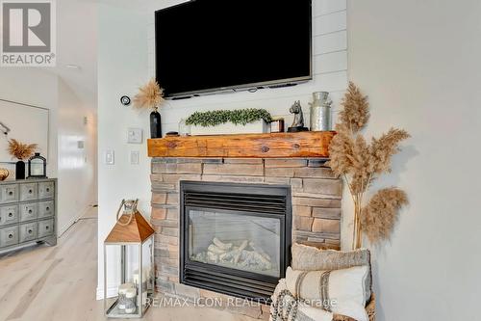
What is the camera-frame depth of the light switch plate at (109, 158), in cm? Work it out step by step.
Edges: (109, 150), (109, 165)
Actual size parallel to the image plane ≈ 12.9 cm
Size in the image = 165 − 150 = 15 px
Focal length ≈ 270 px
Depth = focal length × actual size / size in the image = 270 × 12.9 / 15 = 232.2 cm
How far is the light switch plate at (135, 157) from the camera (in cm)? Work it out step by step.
Edges: (134, 150), (134, 164)
Actual size parallel to the image plane ≈ 12.3 cm
Size in the image = 164 − 150 = 14 px
Depth = focal length × actual size / size in the image = 270 × 12.3 / 14 = 237.2 cm
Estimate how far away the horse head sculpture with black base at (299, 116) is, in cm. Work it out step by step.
Edges: (297, 100), (297, 132)
Actual size parallel to the image plane ≈ 21.1 cm
Size in the image = 132 − 100 = 32 px
Depth = focal length × actual size / size in the image = 270 × 21.1 / 32 = 178.0 cm
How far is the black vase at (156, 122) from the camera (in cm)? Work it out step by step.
Edges: (154, 110), (156, 138)
Actual size parallel to the image plane ≈ 23.4 cm
Size in the image = √((156 − 154)² + (138 − 110)²) = 28 px
Depth = focal length × actual size / size in the image = 270 × 23.4 / 28 = 225.6 cm
